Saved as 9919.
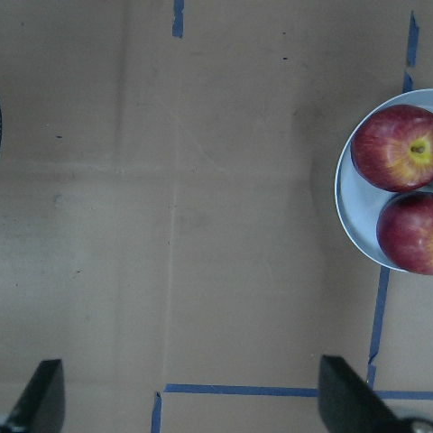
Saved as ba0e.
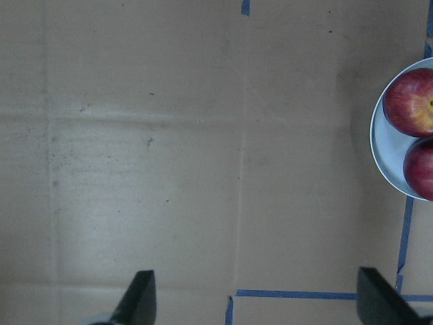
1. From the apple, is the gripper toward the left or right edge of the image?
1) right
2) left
2) left
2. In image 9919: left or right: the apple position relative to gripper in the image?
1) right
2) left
1) right
